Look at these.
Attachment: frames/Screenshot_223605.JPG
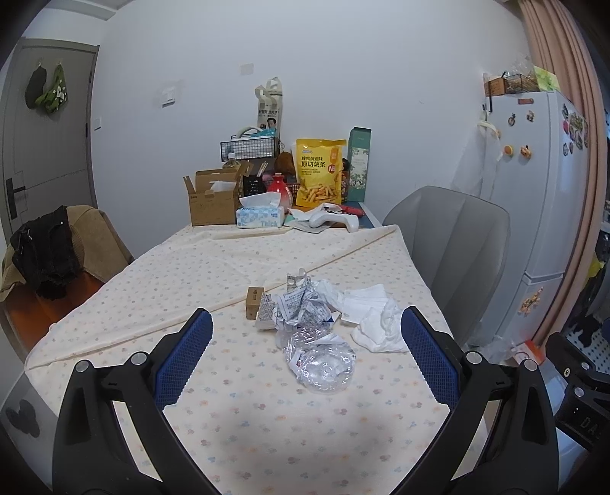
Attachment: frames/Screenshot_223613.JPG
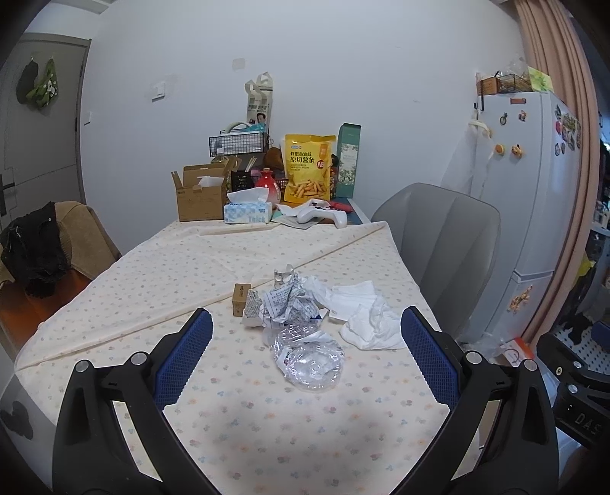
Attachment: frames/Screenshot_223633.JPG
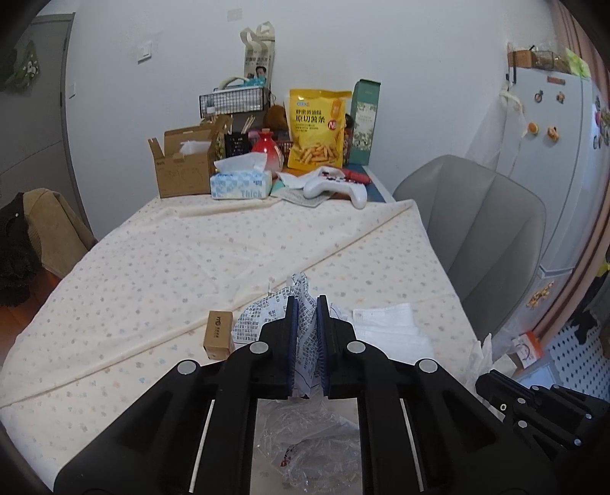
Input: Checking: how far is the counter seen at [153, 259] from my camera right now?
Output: roughly 341 millimetres
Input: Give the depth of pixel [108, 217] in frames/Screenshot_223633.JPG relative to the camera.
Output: roughly 1139 millimetres
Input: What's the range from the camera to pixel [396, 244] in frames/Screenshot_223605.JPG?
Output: roughly 631 millimetres
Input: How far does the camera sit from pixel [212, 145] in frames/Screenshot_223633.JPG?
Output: roughly 544 millimetres
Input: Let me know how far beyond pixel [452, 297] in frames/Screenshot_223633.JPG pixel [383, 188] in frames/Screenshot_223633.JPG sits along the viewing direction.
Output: roughly 377 millimetres
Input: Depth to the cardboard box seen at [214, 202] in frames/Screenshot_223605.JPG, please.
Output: roughly 716 millimetres
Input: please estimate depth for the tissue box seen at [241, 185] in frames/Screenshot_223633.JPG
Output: roughly 515 millimetres
